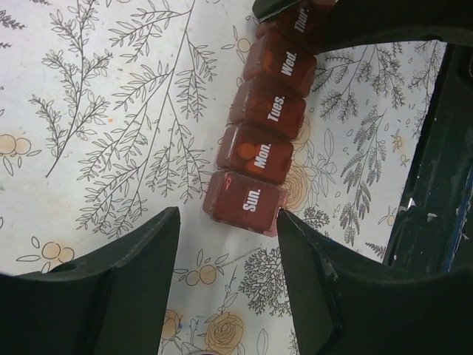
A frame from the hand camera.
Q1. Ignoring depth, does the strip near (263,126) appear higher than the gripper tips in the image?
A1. Yes.

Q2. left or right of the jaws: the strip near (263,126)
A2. Right.

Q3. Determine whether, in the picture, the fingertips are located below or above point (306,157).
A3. Below.

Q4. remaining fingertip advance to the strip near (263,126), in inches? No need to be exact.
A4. 2 inches.

